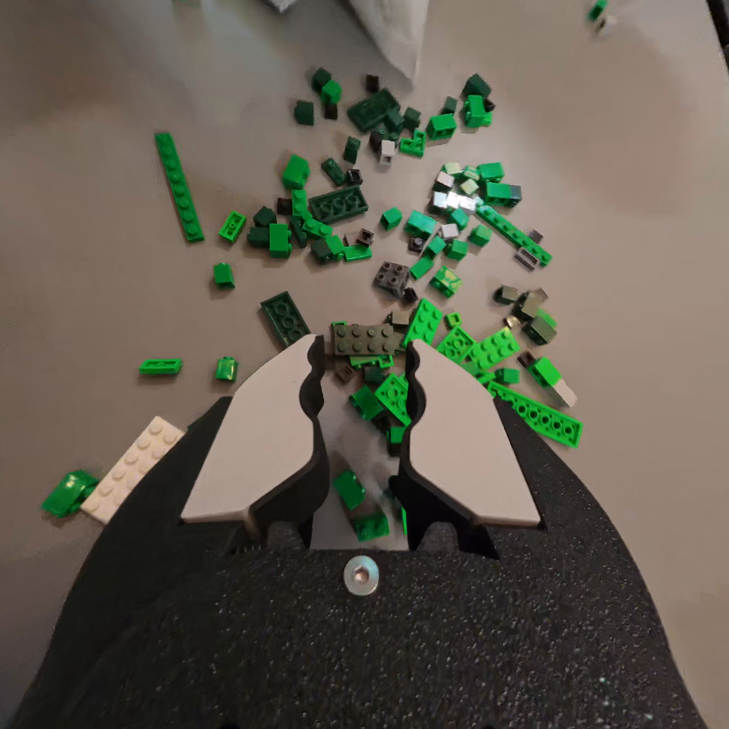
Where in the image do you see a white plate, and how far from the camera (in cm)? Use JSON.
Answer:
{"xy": [134, 469], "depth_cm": 14.2}

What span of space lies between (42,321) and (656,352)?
35.7cm

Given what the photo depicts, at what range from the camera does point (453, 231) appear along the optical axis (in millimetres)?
186

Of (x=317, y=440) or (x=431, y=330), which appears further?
(x=431, y=330)

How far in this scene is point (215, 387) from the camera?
0.515 ft

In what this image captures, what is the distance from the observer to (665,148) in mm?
236

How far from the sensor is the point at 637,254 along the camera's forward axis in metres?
0.22

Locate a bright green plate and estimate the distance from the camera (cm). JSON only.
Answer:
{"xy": [392, 394], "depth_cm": 16.8}

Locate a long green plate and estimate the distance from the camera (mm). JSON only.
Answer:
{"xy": [179, 187], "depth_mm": 164}

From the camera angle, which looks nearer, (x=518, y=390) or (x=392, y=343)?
(x=392, y=343)

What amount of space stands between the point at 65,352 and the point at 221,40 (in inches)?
8.03

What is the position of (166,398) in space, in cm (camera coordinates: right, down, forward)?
(-9.8, 1.7, 15.2)

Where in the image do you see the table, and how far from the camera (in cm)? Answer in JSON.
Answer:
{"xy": [98, 197], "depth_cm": 16.1}

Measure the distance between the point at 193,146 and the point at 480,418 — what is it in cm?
21.0

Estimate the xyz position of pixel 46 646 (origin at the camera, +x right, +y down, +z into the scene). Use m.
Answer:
(-0.135, 0.119, 0.129)

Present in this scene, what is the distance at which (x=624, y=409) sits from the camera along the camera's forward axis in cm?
19.6

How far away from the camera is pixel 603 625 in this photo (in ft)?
0.16

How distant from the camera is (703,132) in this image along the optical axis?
24.6 cm

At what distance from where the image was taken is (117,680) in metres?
0.04

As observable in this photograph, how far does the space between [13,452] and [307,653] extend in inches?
7.05

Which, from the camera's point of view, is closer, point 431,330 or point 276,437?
point 276,437
